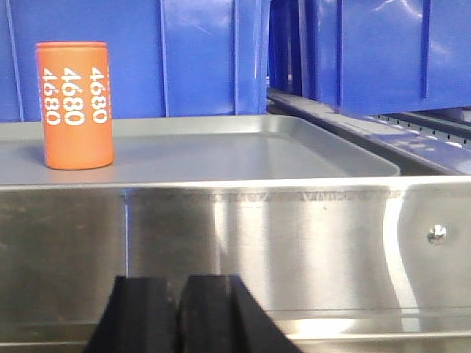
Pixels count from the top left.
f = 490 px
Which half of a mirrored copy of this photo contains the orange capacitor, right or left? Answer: right
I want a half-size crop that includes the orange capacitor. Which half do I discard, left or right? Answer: right
